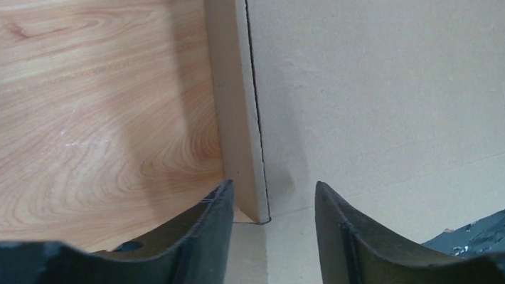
sideways offset the box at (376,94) vs gripper
Give it in meters.
right by 0.059 m

What distance along the pointing axis separates the jaws from the box? Give it in meters.
0.058 m

